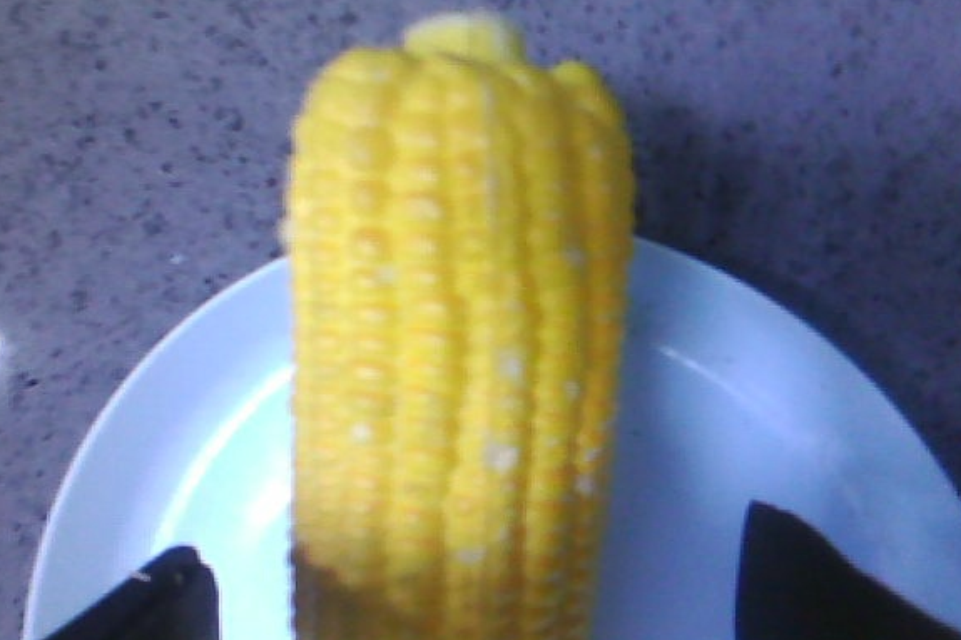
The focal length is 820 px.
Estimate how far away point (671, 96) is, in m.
0.164
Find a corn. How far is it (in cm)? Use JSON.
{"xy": [460, 231], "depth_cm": 10.1}
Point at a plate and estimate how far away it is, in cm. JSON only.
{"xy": [742, 410], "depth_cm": 15.3}
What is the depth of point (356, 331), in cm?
10.5
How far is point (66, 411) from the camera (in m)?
0.192
